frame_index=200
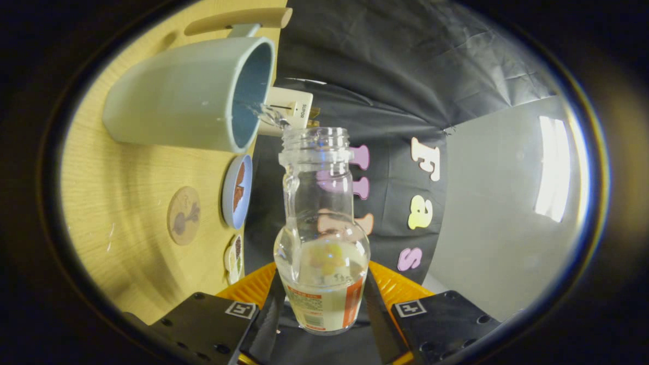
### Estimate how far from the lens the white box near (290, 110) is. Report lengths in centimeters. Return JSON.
{"result_cm": 36.7}

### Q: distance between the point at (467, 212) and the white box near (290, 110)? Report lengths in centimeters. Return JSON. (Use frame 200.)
{"result_cm": 164.9}

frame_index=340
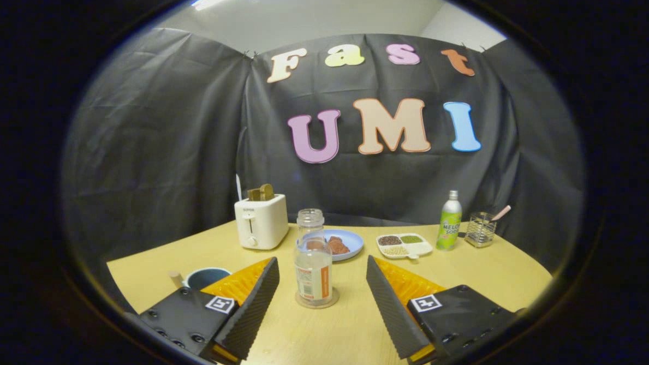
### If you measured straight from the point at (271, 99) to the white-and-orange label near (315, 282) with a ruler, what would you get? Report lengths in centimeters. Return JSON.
{"result_cm": 115.1}

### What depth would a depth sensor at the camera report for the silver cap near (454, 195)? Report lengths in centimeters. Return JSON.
{"result_cm": 37.7}

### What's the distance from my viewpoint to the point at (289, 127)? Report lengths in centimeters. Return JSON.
{"result_cm": 95.4}

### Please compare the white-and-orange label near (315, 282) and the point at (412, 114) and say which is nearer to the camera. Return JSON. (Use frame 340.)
{"result": "white-and-orange label near (315, 282)"}

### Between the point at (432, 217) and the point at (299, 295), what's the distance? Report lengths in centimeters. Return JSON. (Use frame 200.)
{"result_cm": 135.2}

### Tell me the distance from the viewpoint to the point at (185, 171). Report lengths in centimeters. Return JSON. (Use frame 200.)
{"result_cm": 21.5}

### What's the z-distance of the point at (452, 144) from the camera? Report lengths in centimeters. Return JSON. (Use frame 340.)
{"result_cm": 65.0}

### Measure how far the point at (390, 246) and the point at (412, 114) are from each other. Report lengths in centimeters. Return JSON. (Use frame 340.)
{"result_cm": 67.8}

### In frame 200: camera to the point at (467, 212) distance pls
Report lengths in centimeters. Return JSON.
{"result_cm": 119.9}

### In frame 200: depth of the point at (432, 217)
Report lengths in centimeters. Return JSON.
{"result_cm": 114.2}

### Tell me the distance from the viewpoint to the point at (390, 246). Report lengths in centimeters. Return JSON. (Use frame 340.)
{"result_cm": 45.0}

